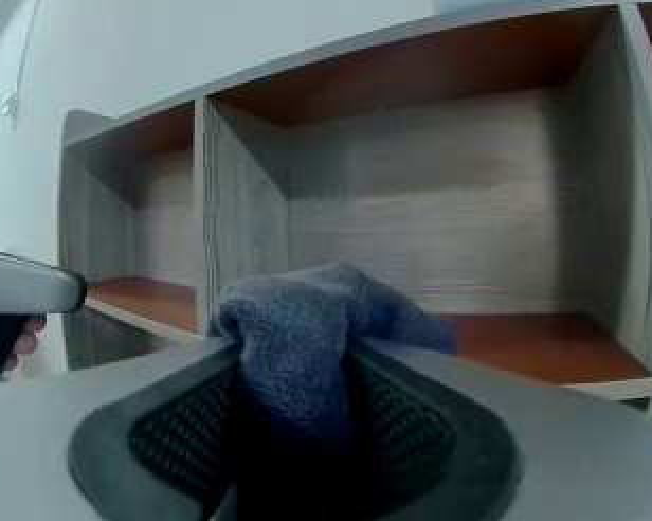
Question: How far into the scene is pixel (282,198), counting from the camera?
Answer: 0.351 m

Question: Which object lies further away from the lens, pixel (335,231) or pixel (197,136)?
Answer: pixel (335,231)

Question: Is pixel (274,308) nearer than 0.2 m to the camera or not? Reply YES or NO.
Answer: YES

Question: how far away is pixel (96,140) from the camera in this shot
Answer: 0.340 m

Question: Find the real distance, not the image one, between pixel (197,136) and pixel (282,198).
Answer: 0.130 m

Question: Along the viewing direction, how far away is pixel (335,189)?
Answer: 0.335 m

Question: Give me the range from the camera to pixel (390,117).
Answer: 0.297 m

